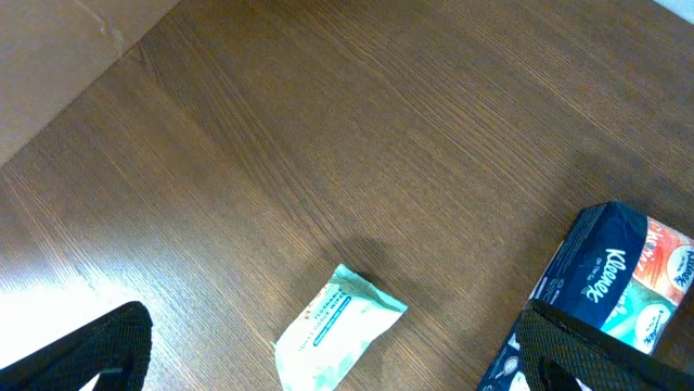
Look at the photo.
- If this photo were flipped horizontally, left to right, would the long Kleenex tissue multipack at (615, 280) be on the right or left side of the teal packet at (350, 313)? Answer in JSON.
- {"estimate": "left"}
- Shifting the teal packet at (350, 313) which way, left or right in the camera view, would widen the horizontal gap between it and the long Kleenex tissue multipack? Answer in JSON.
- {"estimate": "left"}
